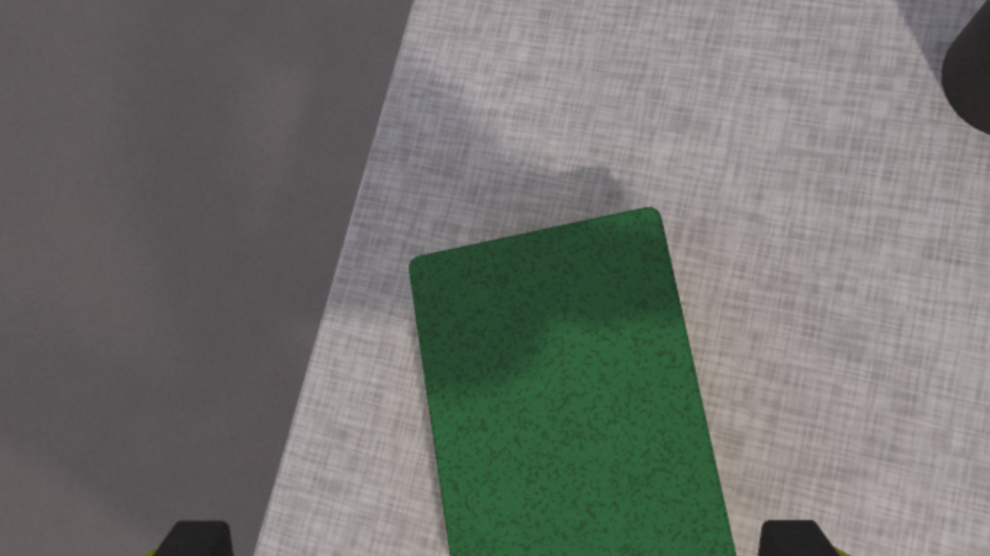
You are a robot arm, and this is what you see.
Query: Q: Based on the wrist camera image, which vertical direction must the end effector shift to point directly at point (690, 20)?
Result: Up
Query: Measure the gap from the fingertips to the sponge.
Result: 8.0 cm
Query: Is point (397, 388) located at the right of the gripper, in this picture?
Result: No
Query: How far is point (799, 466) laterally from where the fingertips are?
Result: Right: 8.6 cm
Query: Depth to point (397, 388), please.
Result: 22.9 cm
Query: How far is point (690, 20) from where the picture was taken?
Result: 23.2 cm
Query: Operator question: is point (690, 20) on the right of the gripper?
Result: Yes
